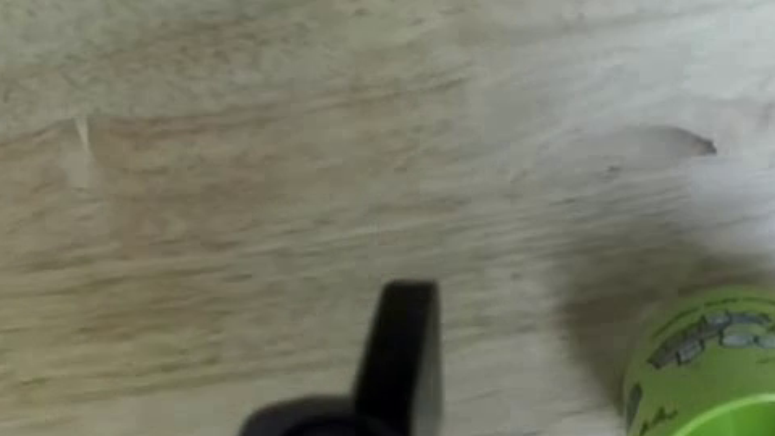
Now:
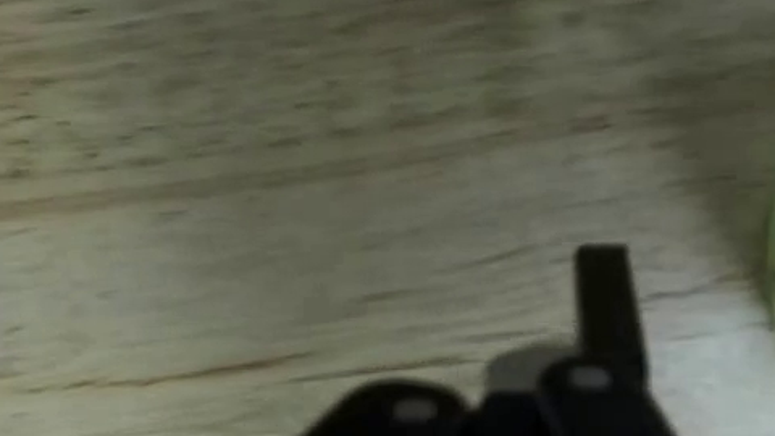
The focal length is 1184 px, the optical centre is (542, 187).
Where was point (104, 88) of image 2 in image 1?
[259, 315]
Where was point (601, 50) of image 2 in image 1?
[531, 292]
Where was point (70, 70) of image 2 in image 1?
[240, 307]
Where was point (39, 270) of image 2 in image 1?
[223, 411]
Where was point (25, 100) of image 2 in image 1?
[214, 323]
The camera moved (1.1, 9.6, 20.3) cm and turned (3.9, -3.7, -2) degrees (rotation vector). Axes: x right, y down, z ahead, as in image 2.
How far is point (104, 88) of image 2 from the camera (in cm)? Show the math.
In image 1: (259, 315)
Lens distortion: small
With the camera's turn undone = (259, 315) rotated by (-3.9, 3.7, 2) degrees = (331, 386)
Disparity in y = 386 - 88 = 298 px
Pixels from centre = 386 - 187 = 199 px
Depth = (focal length * move down - pixels from centre * move ahead) / disparity = (1184 * 9.6 - 199 * 20.3) / 298 = (11366.4 - 4039.7) / 298 = 7326.7 / 298 = 24.6 cm
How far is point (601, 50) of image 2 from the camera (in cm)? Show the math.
In image 1: (531, 292)
Lens distortion: small
With the camera's turn undone = (531, 292) rotated by (-3.9, 3.7, 2) degrees = (603, 375)
Disparity in y = 375 - 50 = 325 px
Pixels from centre = 375 - 187 = 188 px
Depth = (focal length * move down - pixels from centre * move ahead) / disparity = (1184 * 9.6 - 188 * 20.3) / 325 = (11366.4 - 3816.4) / 325 = 7550 / 325 = 23.2 cm
